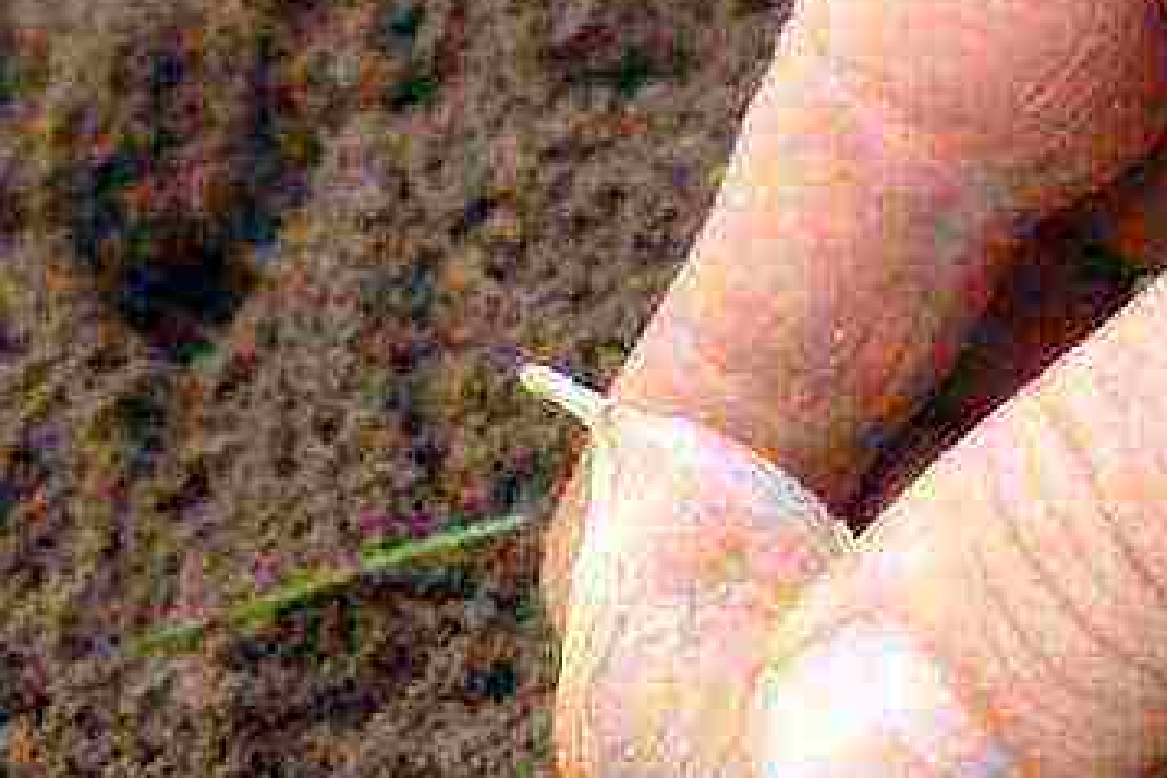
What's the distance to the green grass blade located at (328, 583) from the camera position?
258 millimeters
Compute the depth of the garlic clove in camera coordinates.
226 millimeters
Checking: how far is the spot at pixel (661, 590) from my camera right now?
227 millimeters
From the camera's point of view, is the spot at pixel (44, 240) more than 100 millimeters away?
yes
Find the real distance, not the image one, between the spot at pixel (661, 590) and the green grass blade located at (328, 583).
38 millimeters
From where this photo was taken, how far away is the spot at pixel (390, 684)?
258 millimeters
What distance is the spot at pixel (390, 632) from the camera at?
259 millimeters
